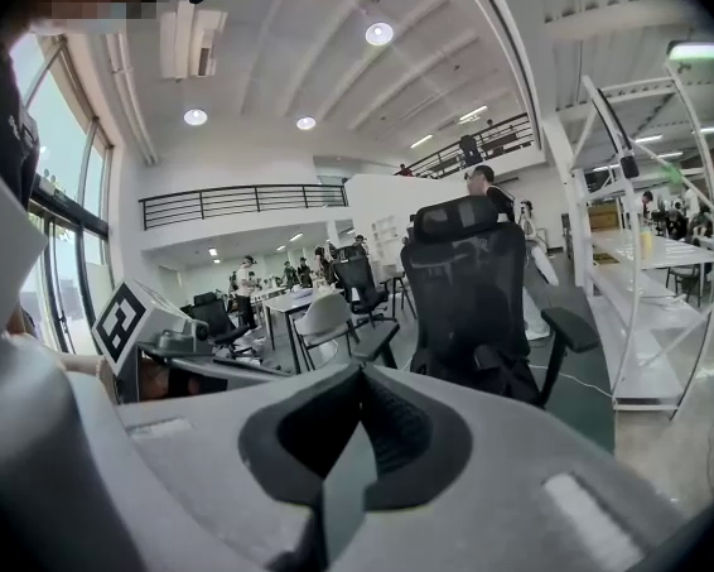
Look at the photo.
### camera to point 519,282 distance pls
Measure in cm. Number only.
60.9

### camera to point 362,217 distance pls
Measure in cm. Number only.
523.9

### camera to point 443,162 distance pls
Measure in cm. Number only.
444.8

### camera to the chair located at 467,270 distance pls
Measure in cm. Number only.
72.6

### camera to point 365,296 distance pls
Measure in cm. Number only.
230.3

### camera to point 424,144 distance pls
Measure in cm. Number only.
533.1

